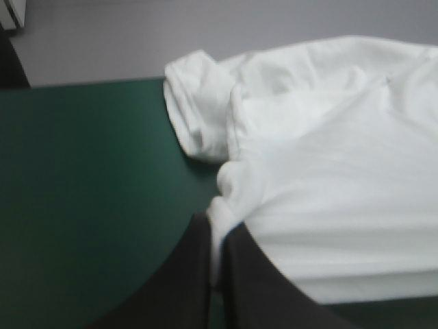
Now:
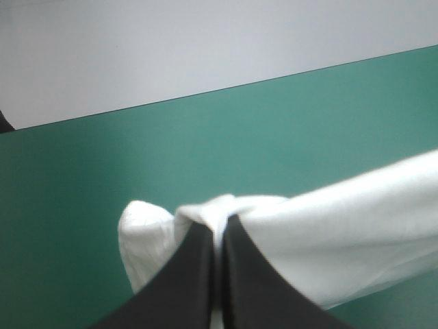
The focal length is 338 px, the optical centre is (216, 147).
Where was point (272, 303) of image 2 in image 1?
on the gripper
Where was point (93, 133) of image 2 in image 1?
[93, 99]
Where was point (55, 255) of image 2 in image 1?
out of view
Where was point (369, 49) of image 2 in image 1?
out of view
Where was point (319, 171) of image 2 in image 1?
out of view
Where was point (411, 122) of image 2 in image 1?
out of view
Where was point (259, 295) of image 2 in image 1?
on the gripper
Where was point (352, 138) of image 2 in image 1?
out of view
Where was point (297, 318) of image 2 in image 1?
on the gripper
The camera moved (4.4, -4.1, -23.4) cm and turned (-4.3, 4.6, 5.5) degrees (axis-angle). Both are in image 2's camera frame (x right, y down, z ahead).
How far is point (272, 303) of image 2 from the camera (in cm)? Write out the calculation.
In image 1: it moves with the camera, so can't triangulate
Depth ≈ 6.7 cm
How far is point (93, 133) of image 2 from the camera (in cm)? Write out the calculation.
In image 1: (93, 99)
Lens distortion: small
Without the rotation = (93, 99) rotated by (4.3, -4.6, -5.5) degrees = (54, 85)
Parallax in y = 85 - 133 = -48 px
Pixels from centre = 85 - 147 = -62 px
Depth = (focal length * move down - pixels from centre * move ahead) / parallax = (338 * (-4.1) - (-62) * (-23.4)) / (-48) = (-1385.8 - 1450.8) / (-48) = -2836.6 / (-48) = 59.1 cm
